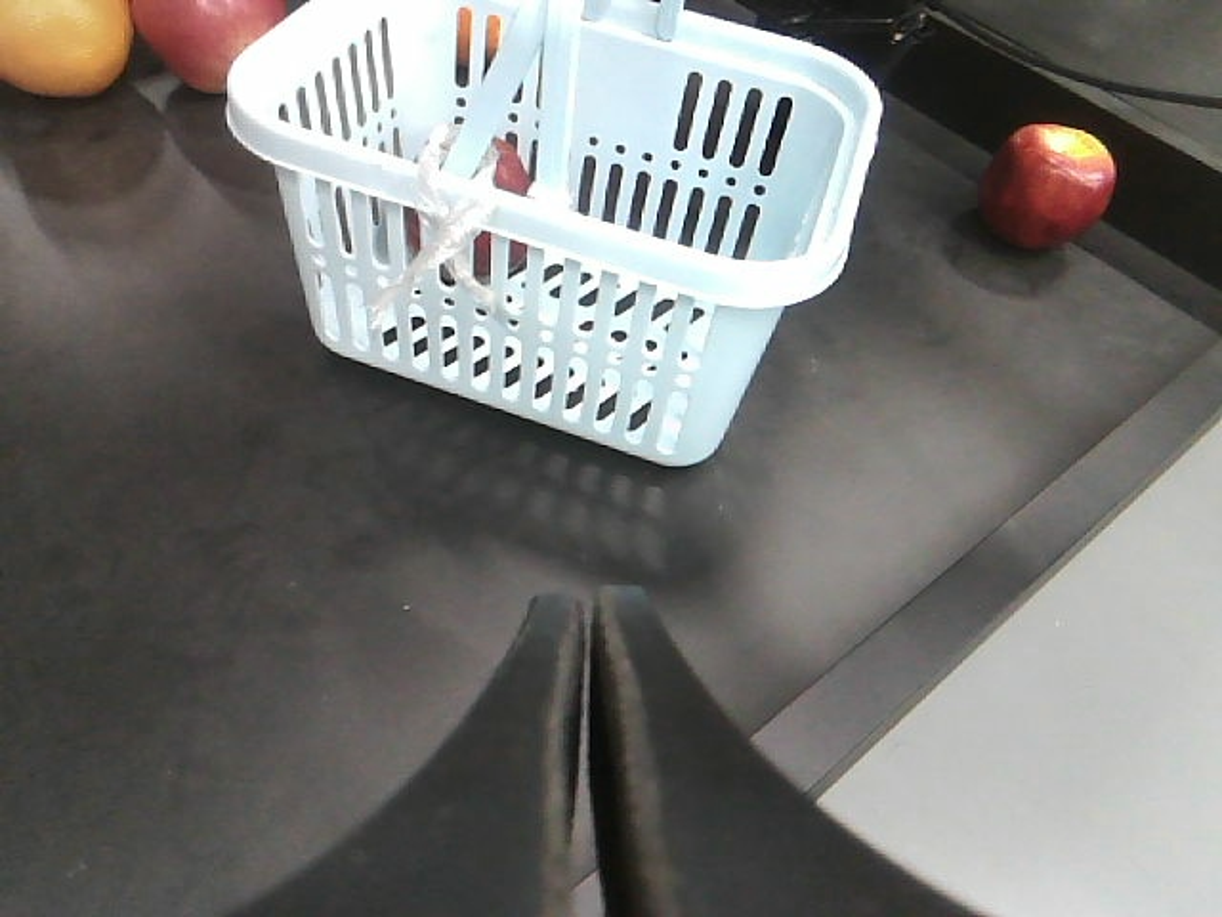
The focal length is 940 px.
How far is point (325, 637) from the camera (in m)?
0.391
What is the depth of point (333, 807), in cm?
34.7
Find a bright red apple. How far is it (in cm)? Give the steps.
Location: (1051, 180)
Edge pixels: (993, 159), (1100, 213)
Size in pixels = sqrt((1100 - 993)^2 + (213 - 159)^2) = 120 px
Physical size: about 7.4 cm
Depth = focal length * physical size / size in pixels = 940 * 7.4 / 120 = 58.0 cm
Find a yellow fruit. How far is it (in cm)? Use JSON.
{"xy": [62, 46], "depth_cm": 57.1}
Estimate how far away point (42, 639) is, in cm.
37.6
